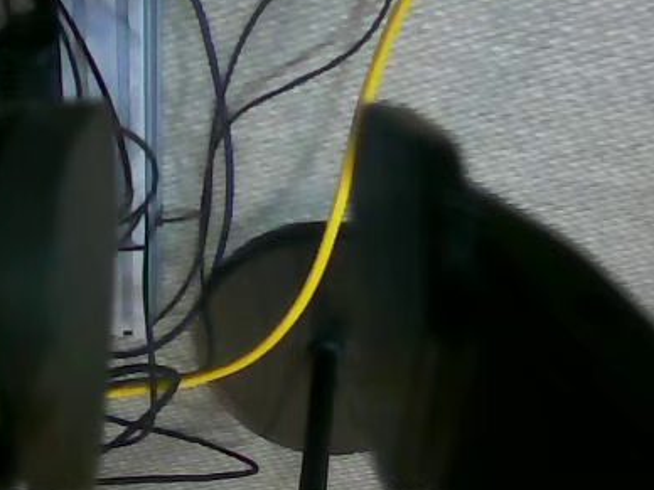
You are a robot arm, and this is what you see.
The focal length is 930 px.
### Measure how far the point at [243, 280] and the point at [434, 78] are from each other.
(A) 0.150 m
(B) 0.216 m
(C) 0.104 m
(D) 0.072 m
(B)

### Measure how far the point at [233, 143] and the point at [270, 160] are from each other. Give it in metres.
0.030 m

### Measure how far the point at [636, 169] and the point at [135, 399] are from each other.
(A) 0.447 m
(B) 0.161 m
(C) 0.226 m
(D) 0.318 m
(A)

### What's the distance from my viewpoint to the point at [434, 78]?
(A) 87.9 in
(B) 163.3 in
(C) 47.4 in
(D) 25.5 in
(D)

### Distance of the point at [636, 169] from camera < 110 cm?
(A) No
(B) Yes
(B)

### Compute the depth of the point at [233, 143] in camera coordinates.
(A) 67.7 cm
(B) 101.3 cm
(A)

